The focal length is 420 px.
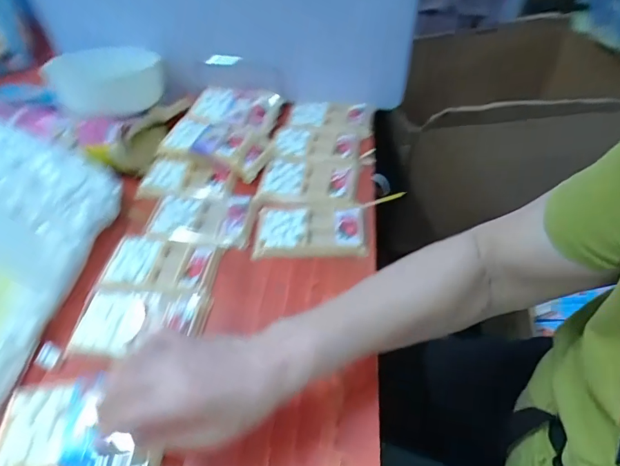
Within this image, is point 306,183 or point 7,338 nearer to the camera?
point 7,338

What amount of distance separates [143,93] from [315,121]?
277 millimetres

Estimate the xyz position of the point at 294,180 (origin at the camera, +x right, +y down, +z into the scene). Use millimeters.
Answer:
(-22, -74, 589)

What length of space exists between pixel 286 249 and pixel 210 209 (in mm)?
133

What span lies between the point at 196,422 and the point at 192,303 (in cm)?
17.8

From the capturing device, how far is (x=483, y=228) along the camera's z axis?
0.385 meters

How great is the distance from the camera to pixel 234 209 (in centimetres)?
57.2

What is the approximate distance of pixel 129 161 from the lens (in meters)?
0.617

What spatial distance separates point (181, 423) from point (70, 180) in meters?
0.380

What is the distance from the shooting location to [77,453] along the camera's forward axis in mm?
346

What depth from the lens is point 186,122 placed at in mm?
640

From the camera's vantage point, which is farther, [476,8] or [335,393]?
[476,8]

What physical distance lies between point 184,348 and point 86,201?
305 millimetres

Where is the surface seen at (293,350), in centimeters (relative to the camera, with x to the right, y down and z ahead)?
(-1.3, 9.4, 33.8)

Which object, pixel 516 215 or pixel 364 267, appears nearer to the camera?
pixel 516 215

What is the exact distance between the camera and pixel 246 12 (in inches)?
24.86

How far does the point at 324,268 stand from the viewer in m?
0.504

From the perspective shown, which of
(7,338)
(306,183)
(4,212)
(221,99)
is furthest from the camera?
(221,99)

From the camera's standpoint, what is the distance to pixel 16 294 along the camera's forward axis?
0.445 meters

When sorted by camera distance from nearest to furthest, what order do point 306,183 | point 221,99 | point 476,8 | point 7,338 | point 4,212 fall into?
point 7,338
point 4,212
point 306,183
point 221,99
point 476,8

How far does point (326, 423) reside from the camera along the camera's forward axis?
378mm

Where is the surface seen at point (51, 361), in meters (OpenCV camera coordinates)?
(-0.265, 0.132, 0.433)

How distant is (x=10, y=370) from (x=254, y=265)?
0.267 meters
